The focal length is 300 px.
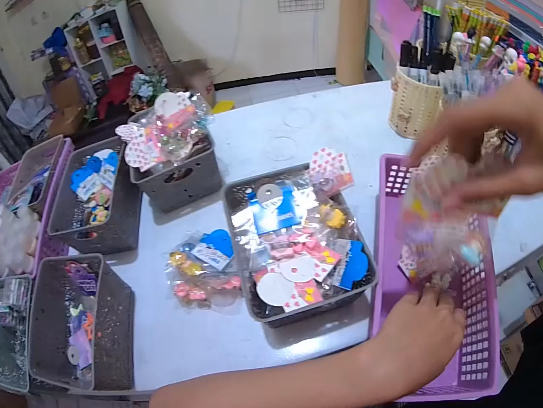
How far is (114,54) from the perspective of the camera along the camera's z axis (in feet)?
5.936

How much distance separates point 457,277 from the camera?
0.893ft

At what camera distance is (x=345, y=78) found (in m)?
2.212

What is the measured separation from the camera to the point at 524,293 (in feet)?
3.560

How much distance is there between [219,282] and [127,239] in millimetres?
129

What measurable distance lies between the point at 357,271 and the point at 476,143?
5.50 inches

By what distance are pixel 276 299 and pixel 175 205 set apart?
202 mm

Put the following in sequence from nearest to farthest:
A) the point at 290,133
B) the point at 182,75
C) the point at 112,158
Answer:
1. the point at 112,158
2. the point at 290,133
3. the point at 182,75

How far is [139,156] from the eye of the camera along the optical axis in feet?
1.055

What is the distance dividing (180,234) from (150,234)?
46mm

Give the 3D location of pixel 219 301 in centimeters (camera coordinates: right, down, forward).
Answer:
(-5.9, 10.4, 30.4)

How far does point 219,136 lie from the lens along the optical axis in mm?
452

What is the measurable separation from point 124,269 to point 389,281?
1.039 ft

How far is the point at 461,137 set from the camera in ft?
0.457

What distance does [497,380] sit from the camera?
0.158 meters

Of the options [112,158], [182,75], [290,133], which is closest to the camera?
[112,158]

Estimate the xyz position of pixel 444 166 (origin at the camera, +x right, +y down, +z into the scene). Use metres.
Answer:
(0.097, -0.021, 0.146)

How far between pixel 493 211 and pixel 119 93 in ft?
7.283

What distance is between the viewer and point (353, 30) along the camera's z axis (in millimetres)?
1930

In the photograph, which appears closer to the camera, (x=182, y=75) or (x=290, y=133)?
(x=290, y=133)

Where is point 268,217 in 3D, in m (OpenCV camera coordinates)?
(-0.003, 0.012, 0.272)
